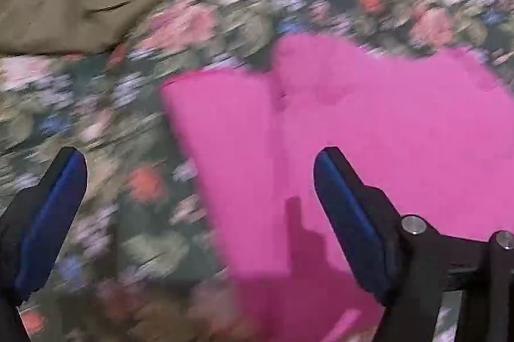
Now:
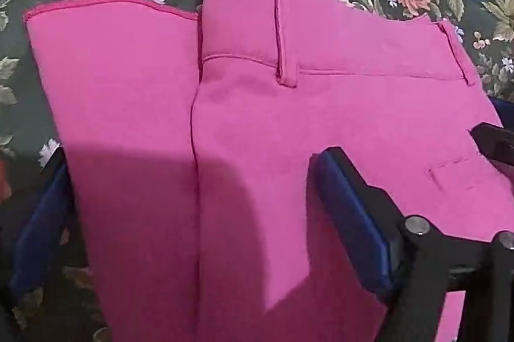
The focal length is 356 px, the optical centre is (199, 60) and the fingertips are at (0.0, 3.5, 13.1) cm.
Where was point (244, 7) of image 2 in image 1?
[297, 66]
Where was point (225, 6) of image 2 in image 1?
[286, 67]
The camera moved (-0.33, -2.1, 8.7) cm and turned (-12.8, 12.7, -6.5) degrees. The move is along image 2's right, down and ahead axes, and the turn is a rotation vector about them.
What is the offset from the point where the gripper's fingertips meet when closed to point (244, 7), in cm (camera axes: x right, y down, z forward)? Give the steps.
Same point in image 1: (297, 66)
Lens distortion: too large to triangulate
Depth by eye: about 13.2 cm
Right of the camera = (x - centre x) * depth / focal length = (244 - 199) * 13.2 / 356 = 1.7 cm
Down from the camera = (y - centre y) * depth / focal length = (7 - 60) * 13.2 / 356 = -2.0 cm
From the fingertips = (right, down, depth) - fingertips = (1.7, -2.0, 13.2) - (0.0, 3.5, 13.1) = (1.7, -5.5, 0.1) cm
If I closed now, would that point be between the fingertips? no
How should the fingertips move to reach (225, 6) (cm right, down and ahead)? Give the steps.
Same point in image 1: (286, 67)
Lens distortion: too large to triangulate
Depth by eye: about 13.4 cm
Right of the camera = (x - centre x) * depth / focal length = (225 - 199) * 13.4 / 356 = 1.0 cm
Down from the camera = (y - centre y) * depth / focal length = (6 - 60) * 13.4 / 356 = -2.0 cm
From the fingertips = (right, down, depth) - fingertips = (1.0, -2.0, 13.4) - (0.0, 3.5, 13.1) = (1.0, -5.5, 0.3) cm
If I closed now, would that point be between the fingertips? no
